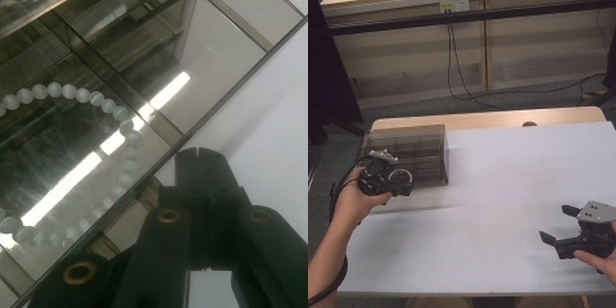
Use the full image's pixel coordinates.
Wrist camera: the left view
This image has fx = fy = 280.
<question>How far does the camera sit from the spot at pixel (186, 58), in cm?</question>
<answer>21.5 cm.</answer>
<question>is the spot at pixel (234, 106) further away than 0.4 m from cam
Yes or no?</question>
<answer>No.</answer>
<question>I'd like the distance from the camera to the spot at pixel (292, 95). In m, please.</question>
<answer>0.214 m.</answer>
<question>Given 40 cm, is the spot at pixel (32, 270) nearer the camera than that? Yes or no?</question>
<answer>Yes.</answer>
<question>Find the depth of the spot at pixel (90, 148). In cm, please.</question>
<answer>18.9 cm.</answer>
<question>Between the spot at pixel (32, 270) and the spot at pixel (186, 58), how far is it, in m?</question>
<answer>0.179 m.</answer>
